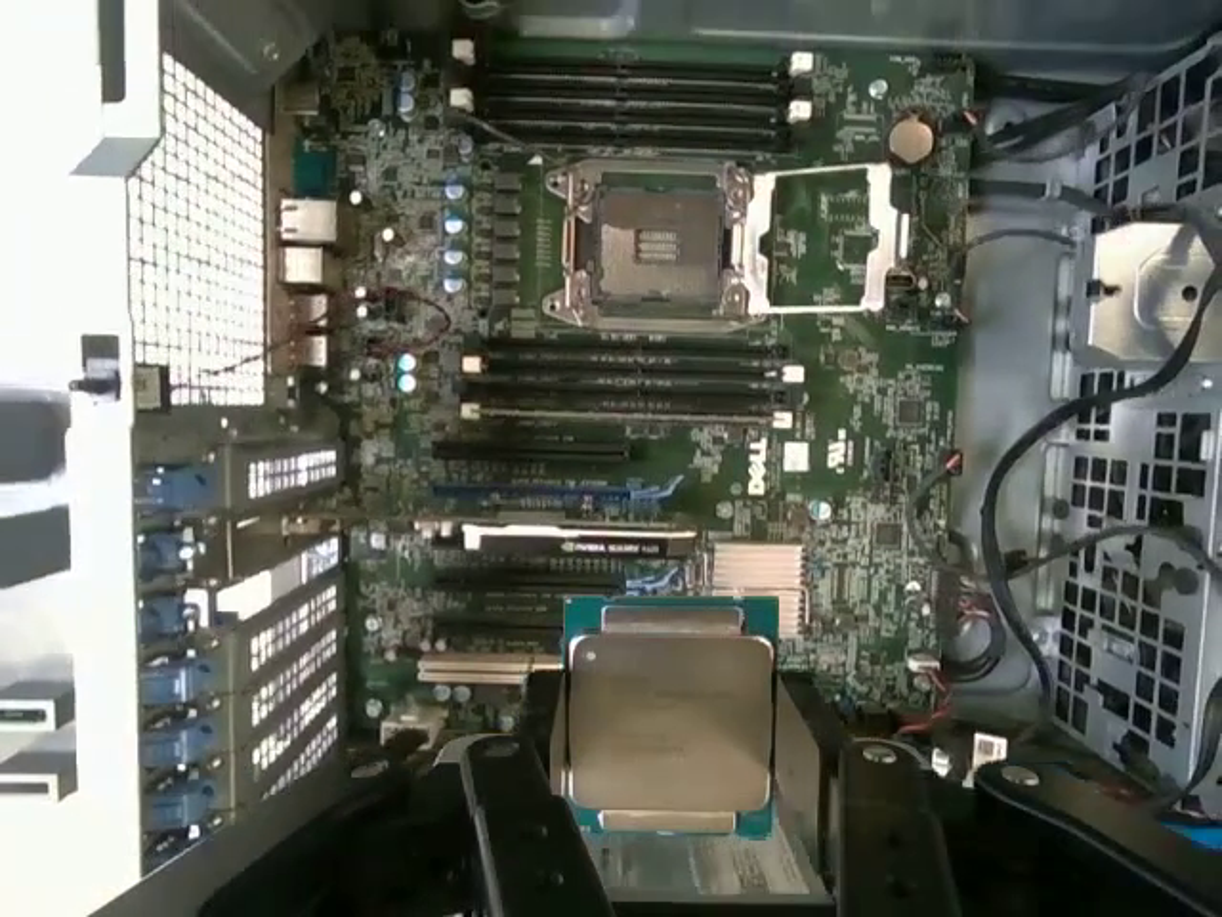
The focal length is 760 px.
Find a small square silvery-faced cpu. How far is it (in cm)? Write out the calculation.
Position in the image: (673, 688)
Edges: (664, 830), (668, 601)
Span in the image = sqrt((668 - 664)^2 + (830 - 601)^2) = 229 px
Real span ≈ 4.9 cm
Depth = focal length * real span / span in the image = 760 * 4.9 / 229 = 16.3 cm
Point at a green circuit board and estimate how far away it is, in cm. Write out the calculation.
Position in the image: (554, 253)
Edges: (360, 380), (956, 396)
Span in the image = sqrt((956 - 360)^2 + (396 - 380)^2) = 596 px
Real span ≈ 28.1 cm
Depth = focal length * real span / span in the image = 760 * 28.1 / 596 = 35.8 cm
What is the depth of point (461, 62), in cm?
32.7
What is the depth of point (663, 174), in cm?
34.5
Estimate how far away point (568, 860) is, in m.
0.08
